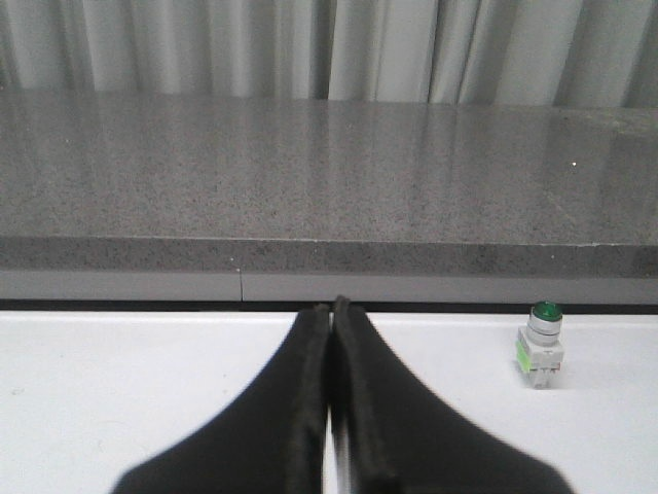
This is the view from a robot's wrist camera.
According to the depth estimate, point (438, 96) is 109.4 centimeters from the camera.
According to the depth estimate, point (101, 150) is 73.5 centimeters from the camera.
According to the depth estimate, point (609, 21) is 109.3 centimeters from the camera.
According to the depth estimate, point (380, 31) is 103.5 centimeters from the camera.
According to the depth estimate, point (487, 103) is 115.0 centimeters from the camera.
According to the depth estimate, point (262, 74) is 108.3 centimeters from the camera.
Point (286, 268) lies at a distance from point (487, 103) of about 80.5 centimeters.
